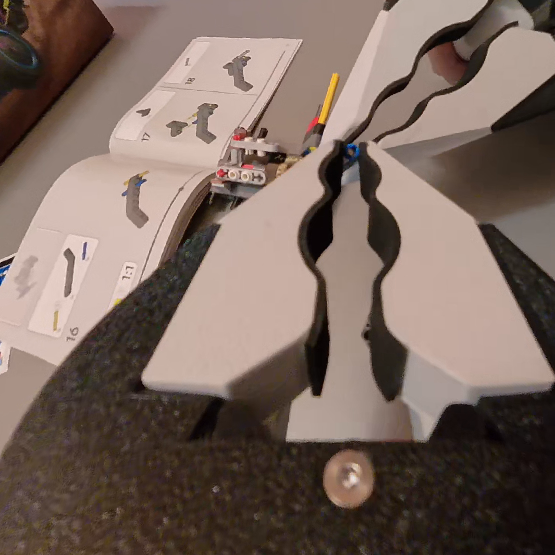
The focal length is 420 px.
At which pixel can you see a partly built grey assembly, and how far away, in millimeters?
(250,162), 258 millimeters

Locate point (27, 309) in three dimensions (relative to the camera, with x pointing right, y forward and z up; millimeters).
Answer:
(-134, 273, -12)

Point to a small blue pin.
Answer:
[350,151]

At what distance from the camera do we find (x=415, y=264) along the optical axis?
0.083 meters

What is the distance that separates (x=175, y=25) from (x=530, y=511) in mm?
436

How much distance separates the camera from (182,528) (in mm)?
55

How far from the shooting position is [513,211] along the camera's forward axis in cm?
20.0

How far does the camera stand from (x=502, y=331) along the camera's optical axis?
7.0 centimetres

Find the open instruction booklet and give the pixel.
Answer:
[156,177]

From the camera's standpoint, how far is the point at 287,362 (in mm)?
73

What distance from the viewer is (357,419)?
0.633ft

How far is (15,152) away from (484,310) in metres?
0.383

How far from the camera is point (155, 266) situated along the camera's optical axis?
0.242 meters

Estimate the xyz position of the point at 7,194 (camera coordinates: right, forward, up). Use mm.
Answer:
(-188, 335, 67)

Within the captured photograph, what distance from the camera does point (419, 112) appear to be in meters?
0.142

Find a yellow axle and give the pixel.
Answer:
(329, 93)
